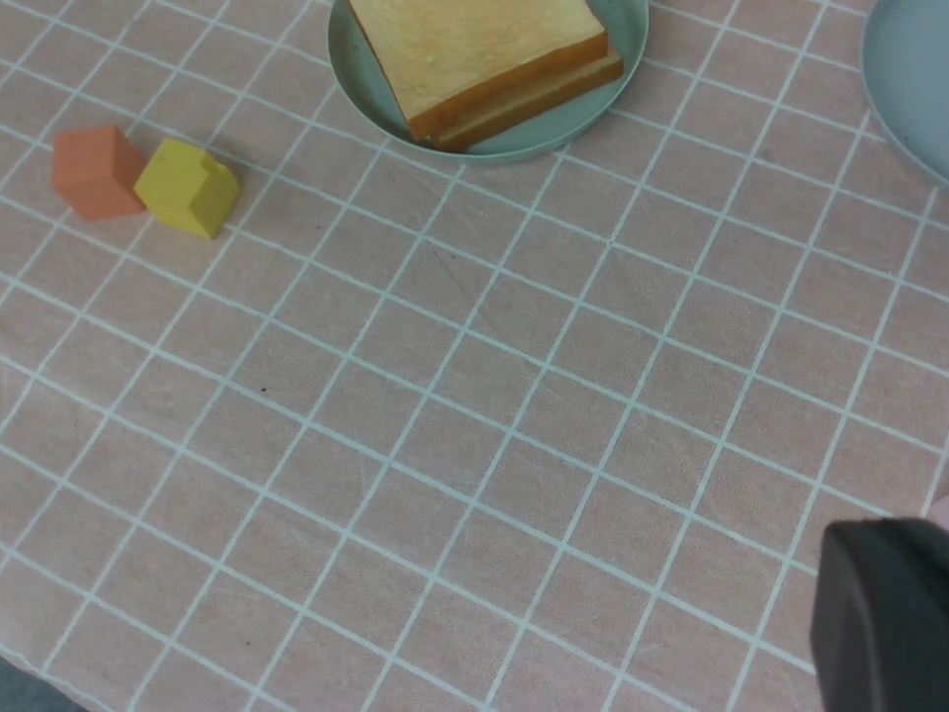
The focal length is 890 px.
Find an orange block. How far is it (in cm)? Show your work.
Position in the image: (98, 161)
Edge pixels: (92, 128), (105, 217)
Size in pixels = √((105 − 92)² + (217 − 128)²) = 90 px
Actual size ≈ 4.9 cm
Distance from the camera = focal length × actual size ÷ size in pixels = 890 × 4.9 ÷ 90 = 48.5 cm
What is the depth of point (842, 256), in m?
0.475
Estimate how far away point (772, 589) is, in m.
0.415
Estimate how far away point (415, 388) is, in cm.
46.5
